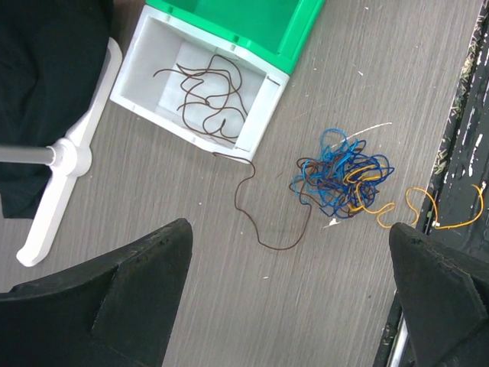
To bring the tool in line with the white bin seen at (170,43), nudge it left.
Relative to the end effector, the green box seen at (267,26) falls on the left.
